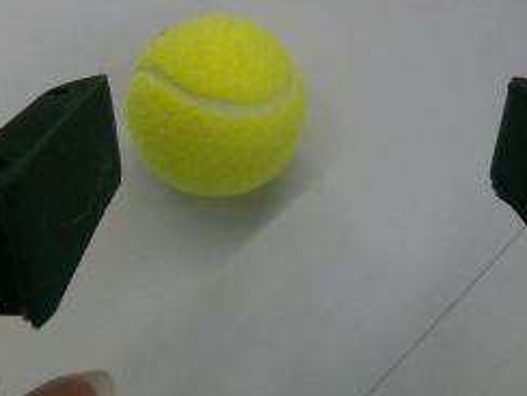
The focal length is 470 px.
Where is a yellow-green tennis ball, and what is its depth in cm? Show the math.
Location: (214, 94)
Opposite edges: (152, 42), (280, 170)
Apparent size = sqrt((280 - 152)**2 + (170 - 42)**2) = 181 px
Real size ~ 6.2 cm
Distance = focal length * real size / apparent size = 470 * 6.2 / 181 = 16.1 cm
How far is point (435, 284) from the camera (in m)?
0.189
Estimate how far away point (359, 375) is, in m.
0.171
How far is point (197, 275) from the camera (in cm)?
18.0
